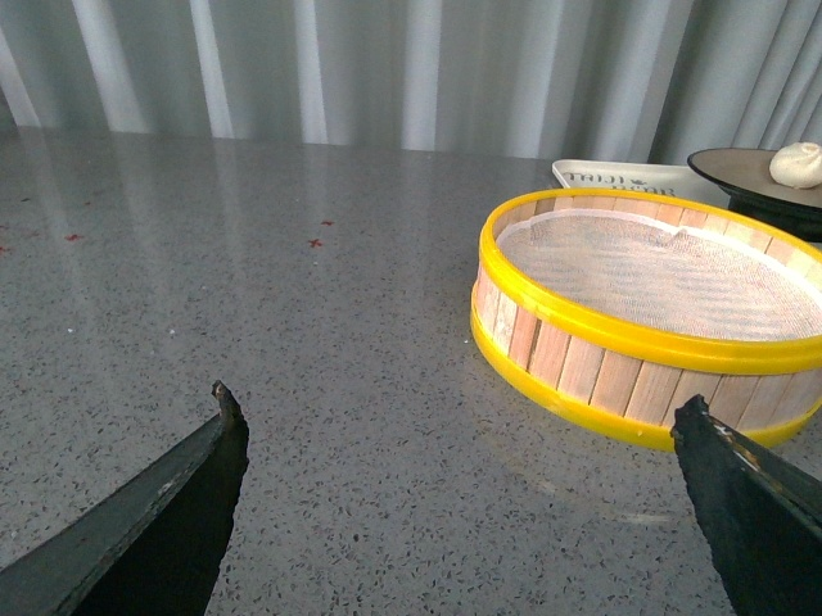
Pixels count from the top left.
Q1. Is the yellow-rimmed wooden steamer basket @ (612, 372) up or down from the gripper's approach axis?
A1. Move the gripper down.

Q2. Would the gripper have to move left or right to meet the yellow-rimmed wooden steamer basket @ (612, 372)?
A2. I'm going with right.

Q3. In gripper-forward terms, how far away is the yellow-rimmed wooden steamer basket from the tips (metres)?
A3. Roughly 0.129 m.

